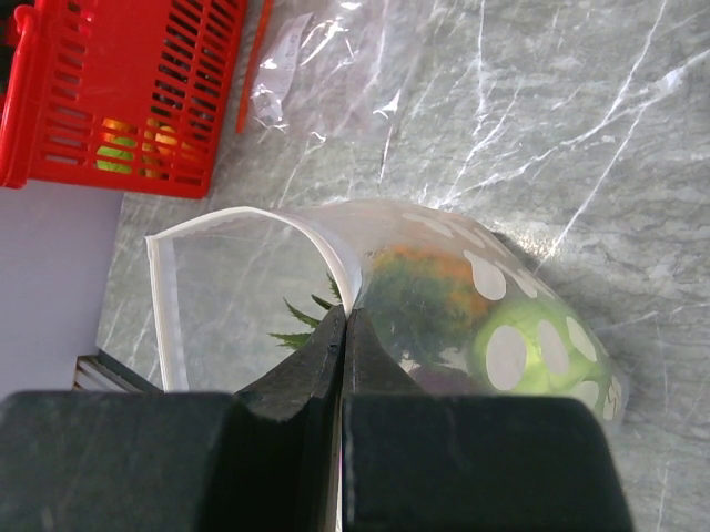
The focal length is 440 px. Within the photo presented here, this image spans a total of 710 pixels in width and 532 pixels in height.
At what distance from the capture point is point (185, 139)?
1.785 ft

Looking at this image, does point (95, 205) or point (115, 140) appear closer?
point (115, 140)

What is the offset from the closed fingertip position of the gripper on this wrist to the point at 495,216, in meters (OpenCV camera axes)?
(0.119, -0.059, 0.226)

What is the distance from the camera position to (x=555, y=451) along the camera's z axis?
0.102 ft

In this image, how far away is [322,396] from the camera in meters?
0.076

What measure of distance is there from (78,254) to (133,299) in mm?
138

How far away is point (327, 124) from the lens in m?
0.491

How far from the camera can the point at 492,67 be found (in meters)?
0.389

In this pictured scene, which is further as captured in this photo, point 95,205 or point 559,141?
point 95,205

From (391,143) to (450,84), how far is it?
0.259 ft

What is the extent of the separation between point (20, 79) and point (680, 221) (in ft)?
1.783

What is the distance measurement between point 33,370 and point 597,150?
858 mm

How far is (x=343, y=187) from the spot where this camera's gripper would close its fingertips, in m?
0.337

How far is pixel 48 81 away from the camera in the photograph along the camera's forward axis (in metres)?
0.397

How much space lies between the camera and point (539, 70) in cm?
36.5

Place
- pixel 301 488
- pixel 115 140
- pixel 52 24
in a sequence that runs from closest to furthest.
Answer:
pixel 301 488, pixel 52 24, pixel 115 140

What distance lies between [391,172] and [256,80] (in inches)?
9.46

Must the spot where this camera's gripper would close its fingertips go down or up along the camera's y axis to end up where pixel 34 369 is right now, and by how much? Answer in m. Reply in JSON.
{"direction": "down", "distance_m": 0.157}

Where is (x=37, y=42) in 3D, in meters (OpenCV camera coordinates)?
(-0.288, -0.195, 0.381)

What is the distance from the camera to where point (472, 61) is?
0.400 metres

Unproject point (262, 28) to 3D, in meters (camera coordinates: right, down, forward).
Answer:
(-0.131, -0.306, 0.562)

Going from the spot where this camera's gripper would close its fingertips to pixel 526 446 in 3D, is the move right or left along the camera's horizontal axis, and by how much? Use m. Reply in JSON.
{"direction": "right", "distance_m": 0.017}

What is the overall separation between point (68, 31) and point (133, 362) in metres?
0.465

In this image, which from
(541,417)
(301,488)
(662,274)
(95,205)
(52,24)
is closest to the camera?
(541,417)

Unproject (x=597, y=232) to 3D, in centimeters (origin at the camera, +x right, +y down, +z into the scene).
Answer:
(17.9, -2.4, 33.1)

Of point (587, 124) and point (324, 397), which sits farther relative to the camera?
point (587, 124)

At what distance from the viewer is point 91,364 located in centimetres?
74.2
